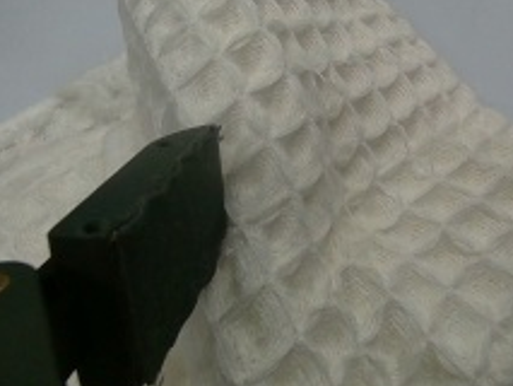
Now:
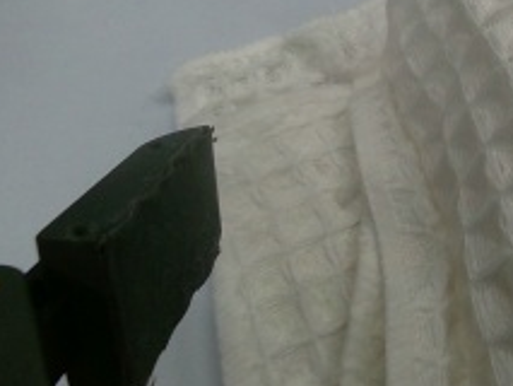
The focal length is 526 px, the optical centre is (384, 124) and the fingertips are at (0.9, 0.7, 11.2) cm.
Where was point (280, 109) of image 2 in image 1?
[42, 163]
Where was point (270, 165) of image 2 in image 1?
[29, 218]
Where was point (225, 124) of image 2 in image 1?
out of view
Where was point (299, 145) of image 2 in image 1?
[60, 191]
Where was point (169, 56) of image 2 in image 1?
out of view
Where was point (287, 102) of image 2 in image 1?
[50, 155]
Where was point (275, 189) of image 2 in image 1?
[34, 239]
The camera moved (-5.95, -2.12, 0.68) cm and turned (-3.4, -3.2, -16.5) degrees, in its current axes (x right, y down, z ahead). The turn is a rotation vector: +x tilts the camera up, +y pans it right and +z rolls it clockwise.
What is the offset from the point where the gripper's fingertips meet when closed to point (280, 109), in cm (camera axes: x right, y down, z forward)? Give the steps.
Same point in image 1: (42, 163)
Lens distortion: small
Without the rotation = (42, 163) rotated by (3.4, 3.2, 16.5) degrees = (88, 40)
Disparity in x = 88 - 280 = -192 px
Pixels from centre = 88 - 384 = -296 px
Depth = (focal length × move right - pixels from centre × move ahead) / disparity = (526 × (-5.95) - (-296) × 0.68) / (-192) = (-3129.7 - (-201.28)) / (-192) = -2928.42 / (-192) = 15.3 cm
Right of the camera = (x - centre x) × depth / focal length = (280 - 384) × 15.3 / 526 = -3.0 cm
Down from the camera = (y - centre y) × depth / focal length = (109 - 124) × 15.3 / 526 = -0.4 cm
From the fingertips = (right, down, depth) - fingertips = (-3.0, -0.4, 15.3) - (0.9, 0.7, 11.2) = (-3.9, -1.1, 4.1) cm
Between the fingers? no
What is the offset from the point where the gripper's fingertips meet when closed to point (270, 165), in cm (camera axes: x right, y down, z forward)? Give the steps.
Same point in image 1: (29, 218)
Lens distortion: small
Without the rotation = (29, 218) rotated by (3.4, 3.2, 16.5) degrees = (64, 88)
Disparity in x = 64 - 270 = -206 px
Pixels from centre = 64 - 384 = -320 px
Depth = (focal length × move right - pixels from centre × move ahead) / disparity = (526 × (-5.95) - (-320) × 0.68) / (-206) = (-3129.7 - (-217.6)) / (-206) = -2912.1 / (-206) = 14.1 cm
Right of the camera = (x - centre x) × depth / focal length = (270 - 384) × 14.1 / 526 = -3.1 cm
Down from the camera = (y - centre y) × depth / focal length = (165 - 124) × 14.1 / 526 = 1.1 cm
From the fingertips = (right, down, depth) - fingertips = (-3.1, 1.1, 14.1) - (0.9, 0.7, 11.2) = (-4.0, 0.4, 2.9) cm
Between the fingers? no
